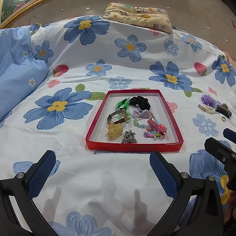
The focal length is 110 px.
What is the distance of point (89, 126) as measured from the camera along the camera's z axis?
0.301m

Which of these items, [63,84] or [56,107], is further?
[63,84]

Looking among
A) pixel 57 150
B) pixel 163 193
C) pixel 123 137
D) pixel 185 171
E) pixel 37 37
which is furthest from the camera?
pixel 37 37

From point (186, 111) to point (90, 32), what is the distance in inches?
24.27

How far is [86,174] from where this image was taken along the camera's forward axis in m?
0.147

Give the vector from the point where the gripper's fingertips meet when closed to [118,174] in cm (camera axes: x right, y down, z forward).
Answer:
(2.0, 4.8, 2.3)

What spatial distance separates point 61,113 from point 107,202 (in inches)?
12.90

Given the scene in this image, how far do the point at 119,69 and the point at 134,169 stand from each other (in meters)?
0.544

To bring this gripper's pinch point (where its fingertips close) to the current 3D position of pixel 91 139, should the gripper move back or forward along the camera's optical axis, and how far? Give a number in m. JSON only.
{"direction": "forward", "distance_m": 0.128}

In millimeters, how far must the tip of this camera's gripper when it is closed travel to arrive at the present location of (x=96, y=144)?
103

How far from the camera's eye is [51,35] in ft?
1.542

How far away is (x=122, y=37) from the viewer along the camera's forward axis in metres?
0.511

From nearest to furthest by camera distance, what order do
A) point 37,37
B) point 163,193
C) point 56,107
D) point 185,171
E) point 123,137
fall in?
point 163,193 < point 185,171 < point 123,137 < point 56,107 < point 37,37

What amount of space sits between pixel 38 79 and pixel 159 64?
0.721 meters

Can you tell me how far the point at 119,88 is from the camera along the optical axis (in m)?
0.511

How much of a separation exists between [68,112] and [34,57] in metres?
0.603

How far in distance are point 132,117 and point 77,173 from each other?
0.229 m

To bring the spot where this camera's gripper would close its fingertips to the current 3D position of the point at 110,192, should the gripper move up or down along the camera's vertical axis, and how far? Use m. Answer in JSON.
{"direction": "down", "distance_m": 0.065}

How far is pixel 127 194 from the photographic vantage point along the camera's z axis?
0.129m

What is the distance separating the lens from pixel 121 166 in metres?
0.163

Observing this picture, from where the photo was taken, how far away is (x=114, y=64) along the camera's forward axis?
0.585 metres

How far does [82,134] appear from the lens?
27.5 cm

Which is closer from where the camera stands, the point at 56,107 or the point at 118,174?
the point at 118,174

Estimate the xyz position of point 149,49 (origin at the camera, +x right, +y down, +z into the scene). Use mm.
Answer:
(201, -403, 556)

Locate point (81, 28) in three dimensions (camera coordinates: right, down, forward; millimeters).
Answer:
(-190, -520, 465)

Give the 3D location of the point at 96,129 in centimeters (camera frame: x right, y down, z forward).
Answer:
(-5.6, 2.9, 29.2)

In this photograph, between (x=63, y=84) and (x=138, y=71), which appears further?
(x=138, y=71)
